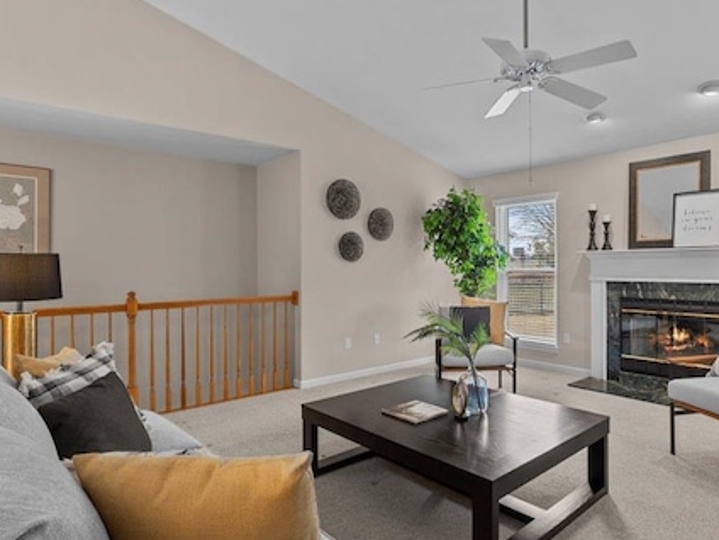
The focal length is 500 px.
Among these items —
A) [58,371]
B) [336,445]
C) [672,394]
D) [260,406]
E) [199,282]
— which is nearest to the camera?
[58,371]

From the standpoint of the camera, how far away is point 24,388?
1.93 meters

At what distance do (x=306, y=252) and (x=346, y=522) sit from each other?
2.89 meters

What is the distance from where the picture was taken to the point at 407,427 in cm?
252

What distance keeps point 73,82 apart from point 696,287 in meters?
5.28

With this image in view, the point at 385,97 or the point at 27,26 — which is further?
the point at 385,97

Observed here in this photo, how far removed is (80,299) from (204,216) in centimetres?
132

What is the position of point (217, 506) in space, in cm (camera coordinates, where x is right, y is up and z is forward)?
(-24, -42, 95)

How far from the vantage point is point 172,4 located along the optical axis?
3990mm

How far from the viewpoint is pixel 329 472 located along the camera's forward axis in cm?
304

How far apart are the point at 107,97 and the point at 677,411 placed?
4541 millimetres

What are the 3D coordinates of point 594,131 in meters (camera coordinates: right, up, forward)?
(2.21, 1.30, 4.46)

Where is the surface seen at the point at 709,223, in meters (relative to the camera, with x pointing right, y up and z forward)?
(3.10, 0.41, 4.08)

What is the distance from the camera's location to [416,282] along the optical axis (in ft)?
19.3

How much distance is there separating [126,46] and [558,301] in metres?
4.66

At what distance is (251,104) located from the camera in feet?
15.0

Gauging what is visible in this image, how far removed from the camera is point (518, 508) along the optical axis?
7.89 ft

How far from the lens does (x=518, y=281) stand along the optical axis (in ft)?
19.4

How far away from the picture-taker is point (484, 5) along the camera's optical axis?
313 cm

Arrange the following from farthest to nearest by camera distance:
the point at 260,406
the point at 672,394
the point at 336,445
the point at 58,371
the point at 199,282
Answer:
the point at 199,282, the point at 260,406, the point at 336,445, the point at 672,394, the point at 58,371

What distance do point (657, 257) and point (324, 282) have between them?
3.22 meters

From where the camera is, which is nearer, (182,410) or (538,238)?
(182,410)

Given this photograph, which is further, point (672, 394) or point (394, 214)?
point (394, 214)
